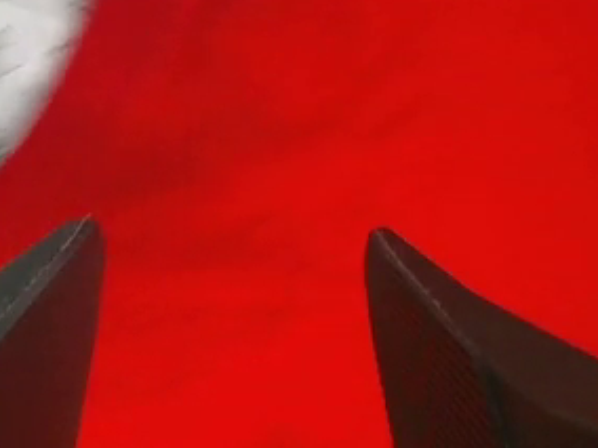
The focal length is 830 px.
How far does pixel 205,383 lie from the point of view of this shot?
9.0 inches

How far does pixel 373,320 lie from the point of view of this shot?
5.6 inches

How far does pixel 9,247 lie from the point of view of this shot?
7.7 inches

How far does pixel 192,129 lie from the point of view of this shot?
7.5 inches

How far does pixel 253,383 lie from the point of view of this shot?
9.2 inches

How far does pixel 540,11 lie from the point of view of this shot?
7.6 inches

